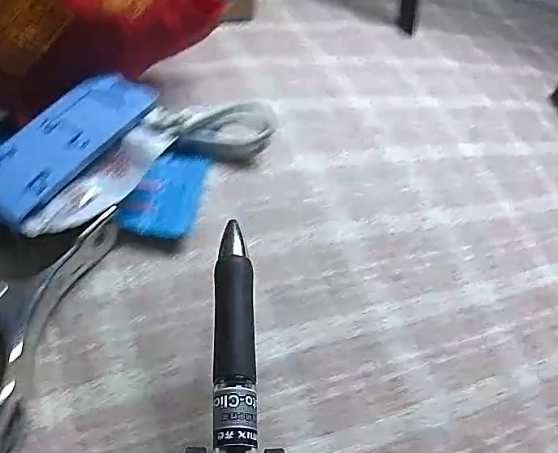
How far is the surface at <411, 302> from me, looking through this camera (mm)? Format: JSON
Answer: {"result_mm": 183}
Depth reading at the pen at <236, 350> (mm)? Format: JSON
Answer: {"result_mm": 116}
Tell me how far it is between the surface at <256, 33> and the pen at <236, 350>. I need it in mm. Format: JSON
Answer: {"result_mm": 219}
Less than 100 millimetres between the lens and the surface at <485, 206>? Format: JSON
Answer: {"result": false}
